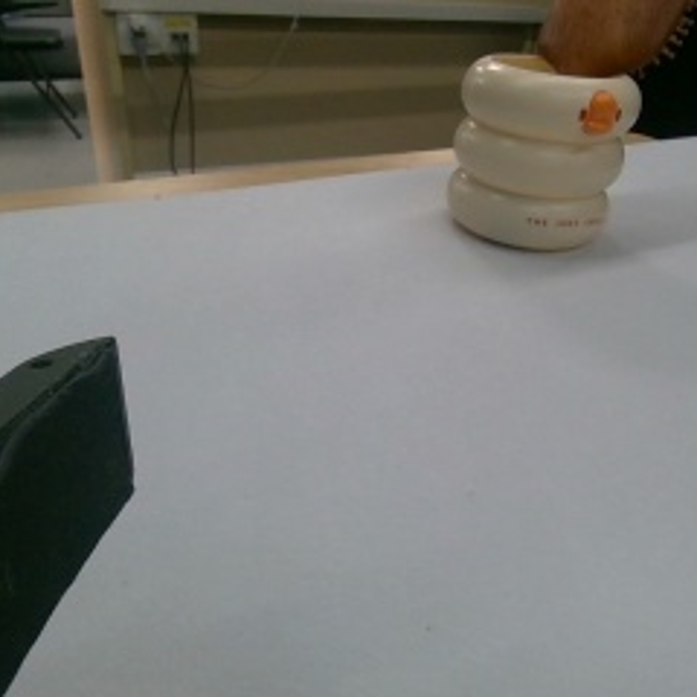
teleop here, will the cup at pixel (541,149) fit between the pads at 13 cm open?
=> yes
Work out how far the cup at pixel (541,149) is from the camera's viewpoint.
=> 0.353 m
